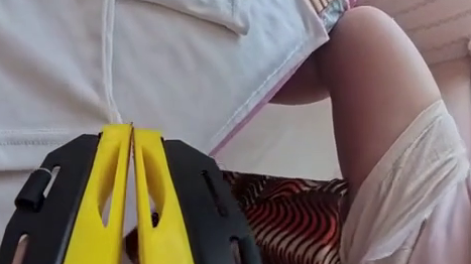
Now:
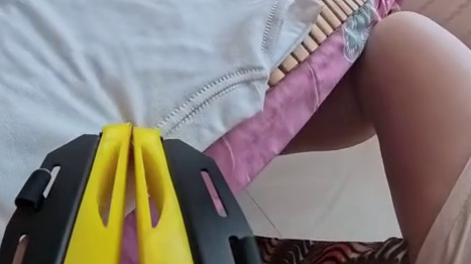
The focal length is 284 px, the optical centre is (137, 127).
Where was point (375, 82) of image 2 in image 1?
[336, 59]
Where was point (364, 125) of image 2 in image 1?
[321, 88]
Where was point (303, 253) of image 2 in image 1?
[262, 185]
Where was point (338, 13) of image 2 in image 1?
[320, 1]
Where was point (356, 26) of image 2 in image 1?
[330, 13]
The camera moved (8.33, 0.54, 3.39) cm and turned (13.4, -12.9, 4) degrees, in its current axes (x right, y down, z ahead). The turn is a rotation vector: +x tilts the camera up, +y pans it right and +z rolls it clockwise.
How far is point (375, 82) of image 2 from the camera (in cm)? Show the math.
Same point in image 1: (336, 59)
Lens distortion: too large to triangulate
Depth ~ 26.4 cm
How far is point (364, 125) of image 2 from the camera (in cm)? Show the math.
Same point in image 1: (321, 88)
Lens distortion: too large to triangulate
Depth ~ 31.8 cm
